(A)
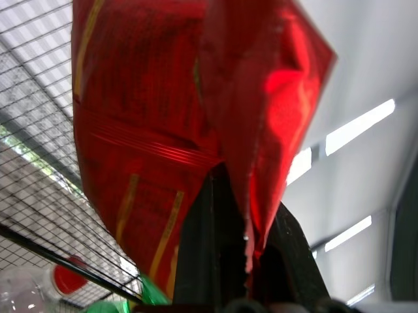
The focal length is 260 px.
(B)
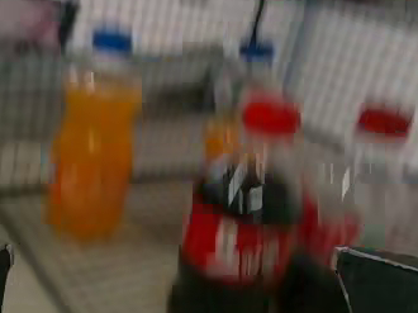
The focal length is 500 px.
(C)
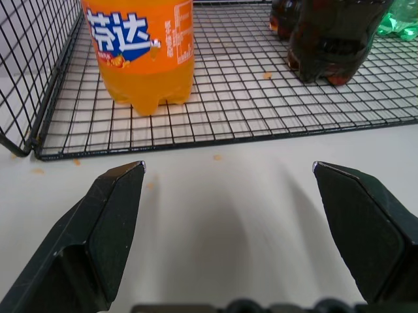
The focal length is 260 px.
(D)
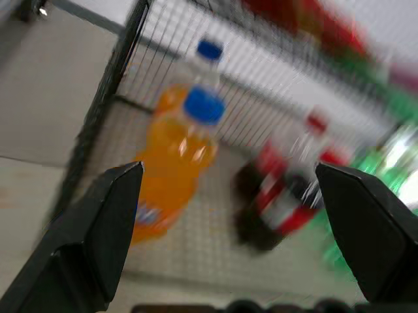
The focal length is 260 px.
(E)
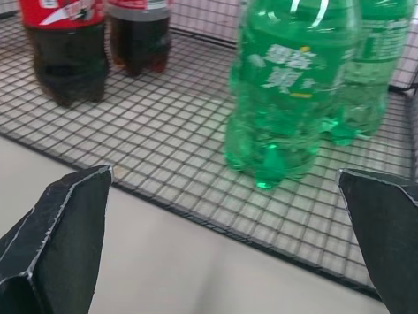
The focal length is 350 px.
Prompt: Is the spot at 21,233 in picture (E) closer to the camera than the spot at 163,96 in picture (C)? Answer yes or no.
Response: yes

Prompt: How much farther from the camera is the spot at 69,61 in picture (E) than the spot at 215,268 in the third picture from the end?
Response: 154 millimeters

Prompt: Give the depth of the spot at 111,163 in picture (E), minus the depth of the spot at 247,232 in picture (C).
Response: 112 millimeters

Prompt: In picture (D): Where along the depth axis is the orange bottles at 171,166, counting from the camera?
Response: 174 millimeters

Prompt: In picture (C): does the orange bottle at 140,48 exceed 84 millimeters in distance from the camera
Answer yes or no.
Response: yes

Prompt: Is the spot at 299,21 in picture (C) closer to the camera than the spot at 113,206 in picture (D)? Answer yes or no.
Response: no

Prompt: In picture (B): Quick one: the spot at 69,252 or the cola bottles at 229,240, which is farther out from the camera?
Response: the spot at 69,252

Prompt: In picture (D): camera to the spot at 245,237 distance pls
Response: 320 millimeters

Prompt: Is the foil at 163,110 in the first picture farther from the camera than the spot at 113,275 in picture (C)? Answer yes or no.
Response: yes

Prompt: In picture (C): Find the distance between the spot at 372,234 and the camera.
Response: 67 millimeters

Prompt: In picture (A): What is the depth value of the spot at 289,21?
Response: 70 millimeters

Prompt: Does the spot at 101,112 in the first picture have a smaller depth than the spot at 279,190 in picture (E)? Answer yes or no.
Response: yes

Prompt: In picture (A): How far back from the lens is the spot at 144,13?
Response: 103 millimeters

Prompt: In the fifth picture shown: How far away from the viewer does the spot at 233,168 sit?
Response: 248 millimeters

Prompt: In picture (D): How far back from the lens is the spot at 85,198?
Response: 69 millimeters

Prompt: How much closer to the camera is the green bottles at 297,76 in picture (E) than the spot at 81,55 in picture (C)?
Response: 54 millimeters

